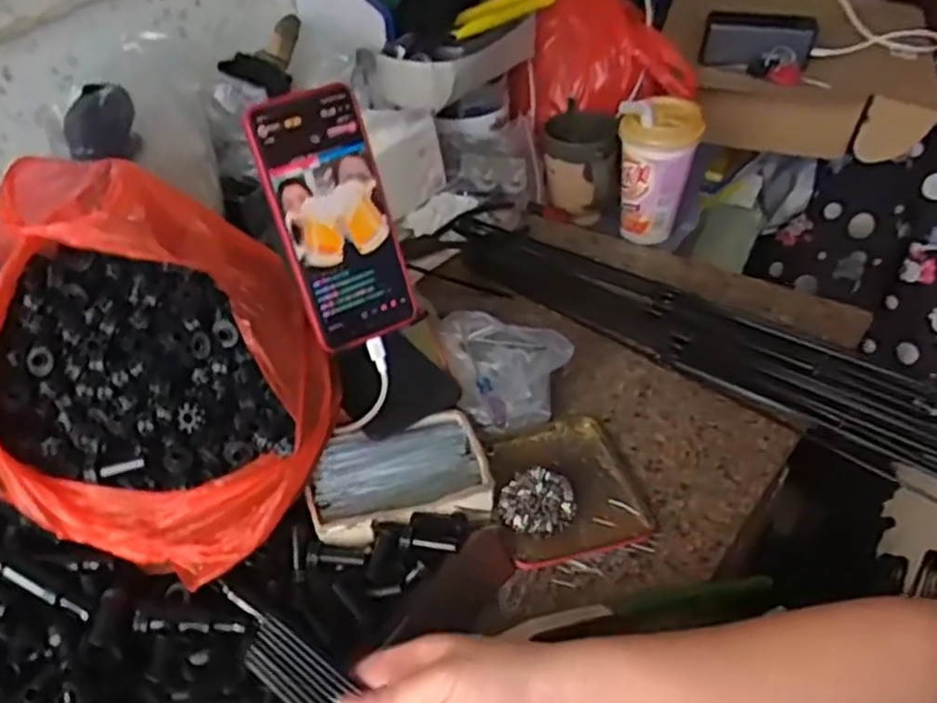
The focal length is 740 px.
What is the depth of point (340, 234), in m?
0.484
